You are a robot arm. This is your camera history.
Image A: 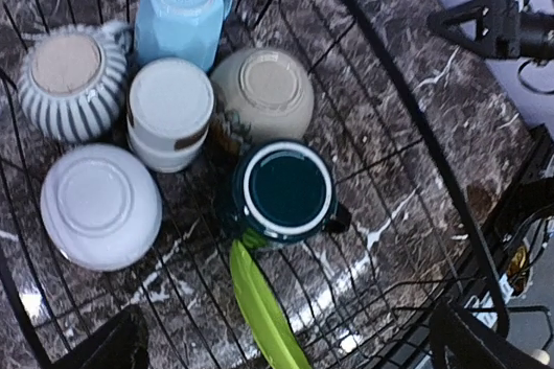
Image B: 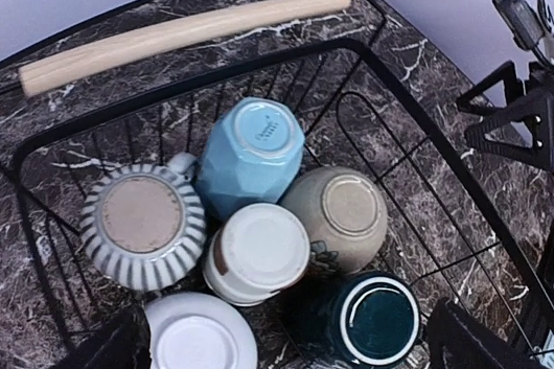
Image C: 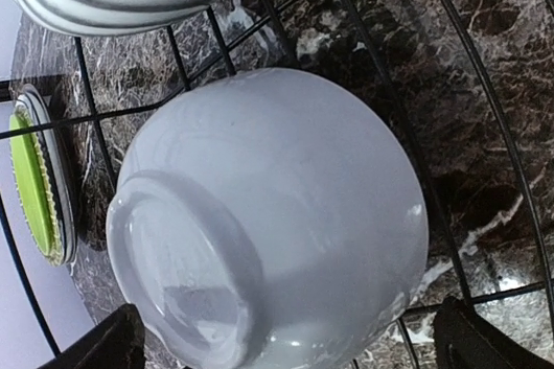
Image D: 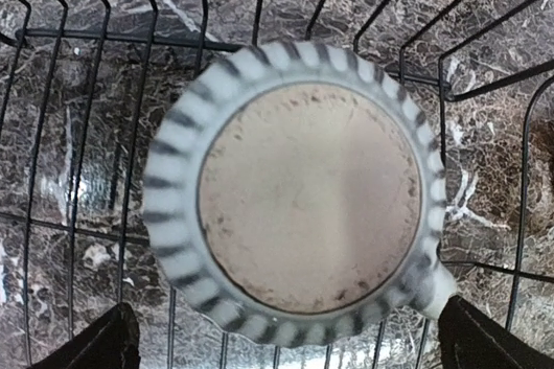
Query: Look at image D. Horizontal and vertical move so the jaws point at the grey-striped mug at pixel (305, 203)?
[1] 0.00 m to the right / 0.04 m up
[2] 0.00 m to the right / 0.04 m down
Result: [1] 0.00 m to the right / 0.04 m up
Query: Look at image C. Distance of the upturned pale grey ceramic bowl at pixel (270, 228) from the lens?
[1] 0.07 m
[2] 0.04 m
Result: [1] 0.07 m
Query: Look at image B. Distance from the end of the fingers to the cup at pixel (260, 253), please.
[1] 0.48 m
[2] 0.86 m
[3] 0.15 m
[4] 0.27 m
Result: [3] 0.15 m
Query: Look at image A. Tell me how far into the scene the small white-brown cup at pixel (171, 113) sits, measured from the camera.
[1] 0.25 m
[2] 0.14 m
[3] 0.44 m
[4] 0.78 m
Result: [1] 0.25 m
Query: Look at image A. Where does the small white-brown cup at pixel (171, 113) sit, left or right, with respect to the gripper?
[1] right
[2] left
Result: [2] left
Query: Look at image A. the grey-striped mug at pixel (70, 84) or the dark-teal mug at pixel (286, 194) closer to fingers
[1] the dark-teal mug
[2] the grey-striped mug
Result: [1] the dark-teal mug
